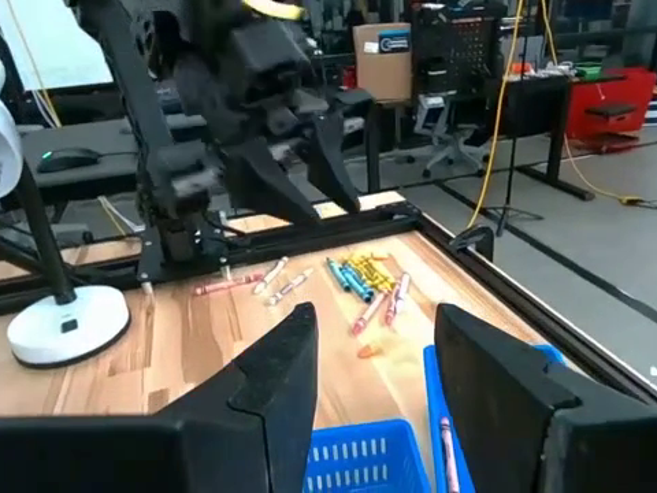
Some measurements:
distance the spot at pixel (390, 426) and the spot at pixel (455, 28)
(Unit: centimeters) Approximately 214.3cm
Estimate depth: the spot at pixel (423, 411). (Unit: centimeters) Approximately 39.5cm
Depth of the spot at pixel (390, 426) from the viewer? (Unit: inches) Approximately 12.4in
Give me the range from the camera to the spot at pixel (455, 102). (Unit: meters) Approximately 2.349m
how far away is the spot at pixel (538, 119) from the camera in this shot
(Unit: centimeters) Approximately 292.1cm
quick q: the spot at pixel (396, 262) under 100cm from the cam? Yes
